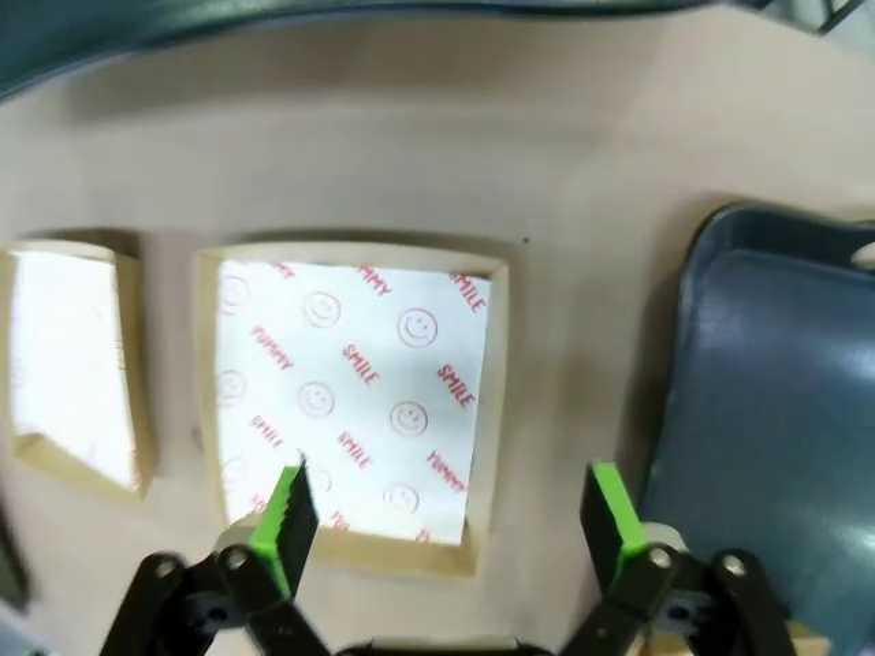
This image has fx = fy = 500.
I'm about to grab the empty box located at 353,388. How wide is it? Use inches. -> 5.5 in
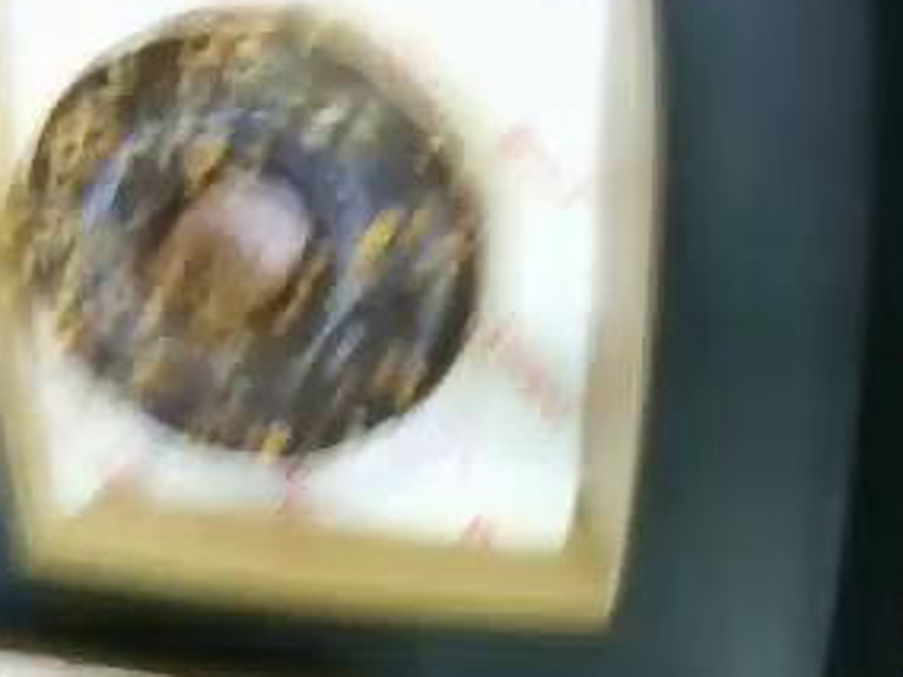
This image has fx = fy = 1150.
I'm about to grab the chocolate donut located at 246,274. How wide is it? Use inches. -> 3.6 in
